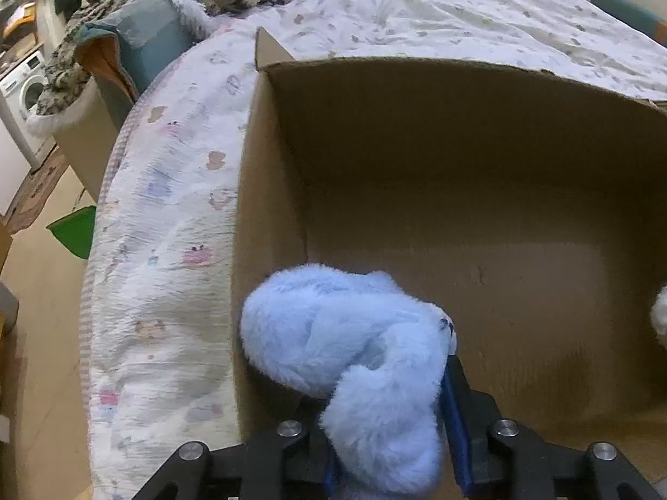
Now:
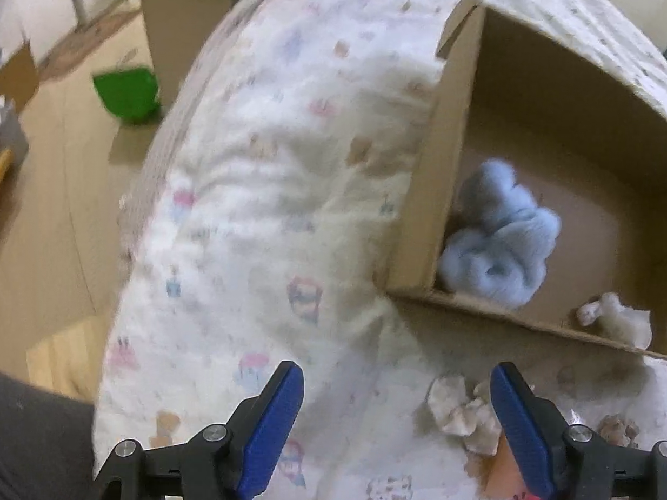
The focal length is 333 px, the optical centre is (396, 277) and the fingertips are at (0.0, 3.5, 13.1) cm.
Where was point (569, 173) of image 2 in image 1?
[517, 216]
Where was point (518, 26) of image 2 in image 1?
[332, 67]
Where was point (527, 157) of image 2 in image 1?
[453, 224]
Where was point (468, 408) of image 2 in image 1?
out of view
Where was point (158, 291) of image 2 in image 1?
out of view
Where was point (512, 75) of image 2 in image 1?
[368, 133]
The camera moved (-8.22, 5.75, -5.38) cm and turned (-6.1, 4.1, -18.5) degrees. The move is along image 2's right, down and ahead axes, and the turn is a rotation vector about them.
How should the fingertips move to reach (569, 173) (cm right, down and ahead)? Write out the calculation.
Same point in image 1: (517, 216)
Lens distortion: too large to triangulate
Depth ≈ 26.6 cm
Right of the camera ≈ 15.9 cm
Down from the camera ≈ -9.6 cm
From the fingertips = (right, down, depth) - fingertips = (15.9, -9.6, 26.6) - (0.0, 3.5, 13.1) = (15.9, -13.1, 13.5) cm
Between the fingers? no
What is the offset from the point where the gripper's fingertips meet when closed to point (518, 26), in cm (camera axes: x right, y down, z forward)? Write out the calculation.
Same point in image 1: (332, 67)
Lens distortion: too large to triangulate
Depth ≈ 15.4 cm
Right of the camera ≈ 7.6 cm
Down from the camera ≈ -15.7 cm
From the fingertips = (right, down, depth) - fingertips = (7.6, -15.7, 15.4) - (0.0, 3.5, 13.1) = (7.6, -19.2, 2.3) cm
Between the fingers? no
